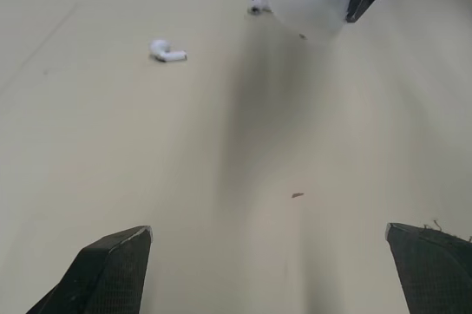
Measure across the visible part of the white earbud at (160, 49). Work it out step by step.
Actual size: about 2.8 cm
Endpoints: (150, 43), (179, 60)
Apparent size = sqrt((179 - 150)^2 + (60 - 43)^2) = 34 px
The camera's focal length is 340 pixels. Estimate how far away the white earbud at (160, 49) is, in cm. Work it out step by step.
Distance = focal length * actual size / apparent size = 340 * 2.8 / 34 = 28.0 cm
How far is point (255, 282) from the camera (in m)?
0.167
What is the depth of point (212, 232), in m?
0.183
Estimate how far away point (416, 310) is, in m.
0.085
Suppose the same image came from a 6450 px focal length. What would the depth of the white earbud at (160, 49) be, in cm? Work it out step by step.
Distance = focal length * actual size / apparent size = 6450 * 2.8 / 34 = 531.2 cm
